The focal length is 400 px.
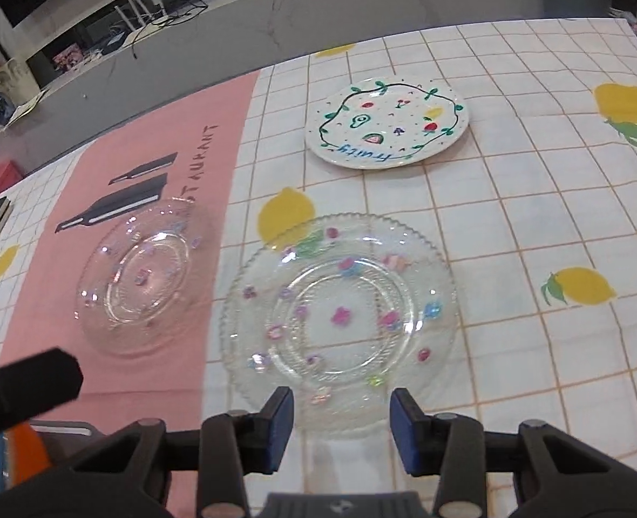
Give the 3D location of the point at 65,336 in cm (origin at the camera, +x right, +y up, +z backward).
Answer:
(-23.9, -6.5, -32.0)

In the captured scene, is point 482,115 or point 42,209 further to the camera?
point 42,209

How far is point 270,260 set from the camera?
29.6cm

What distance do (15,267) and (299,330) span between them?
426 mm

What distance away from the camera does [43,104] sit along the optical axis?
1.401m

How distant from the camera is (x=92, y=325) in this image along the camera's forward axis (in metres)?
0.316

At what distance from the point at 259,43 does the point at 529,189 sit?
4.468 feet

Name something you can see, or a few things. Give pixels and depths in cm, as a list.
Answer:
- white painted plate [387,123]: 34.6 cm

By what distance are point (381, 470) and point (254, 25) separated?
147.9 cm

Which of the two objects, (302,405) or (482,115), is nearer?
(302,405)

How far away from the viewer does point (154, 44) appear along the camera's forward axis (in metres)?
1.288

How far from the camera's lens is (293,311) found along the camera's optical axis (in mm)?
265

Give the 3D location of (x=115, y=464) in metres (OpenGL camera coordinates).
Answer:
(-0.045, -0.043, -0.072)

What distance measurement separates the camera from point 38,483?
0.169 ft

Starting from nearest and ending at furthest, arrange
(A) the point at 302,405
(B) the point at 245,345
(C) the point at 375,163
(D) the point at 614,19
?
(A) the point at 302,405 < (B) the point at 245,345 < (C) the point at 375,163 < (D) the point at 614,19

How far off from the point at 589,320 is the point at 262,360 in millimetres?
208

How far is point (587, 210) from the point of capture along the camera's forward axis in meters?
0.248

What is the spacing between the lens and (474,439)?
0.076 m
